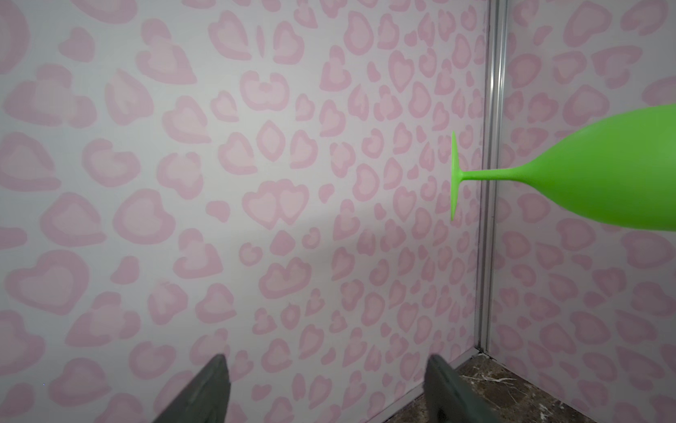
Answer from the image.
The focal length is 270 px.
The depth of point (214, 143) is 40.2 cm.
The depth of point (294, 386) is 52.1 cm.
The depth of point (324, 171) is 51.3 cm.
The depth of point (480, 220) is 79.6 cm.
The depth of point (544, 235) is 70.7 cm.
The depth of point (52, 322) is 31.5 cm.
